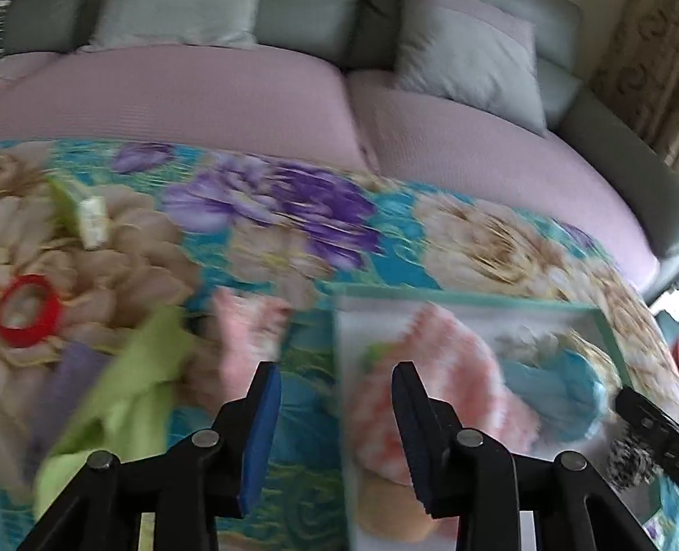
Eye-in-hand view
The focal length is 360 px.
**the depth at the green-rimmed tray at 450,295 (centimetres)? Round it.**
26 cm

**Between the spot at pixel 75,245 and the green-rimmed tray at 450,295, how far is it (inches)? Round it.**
12 in

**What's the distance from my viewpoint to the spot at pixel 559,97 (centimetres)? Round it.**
89 cm

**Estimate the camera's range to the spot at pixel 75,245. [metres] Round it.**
0.23 m

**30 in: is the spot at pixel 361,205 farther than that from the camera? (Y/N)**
N

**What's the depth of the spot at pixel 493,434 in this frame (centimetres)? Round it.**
17 cm

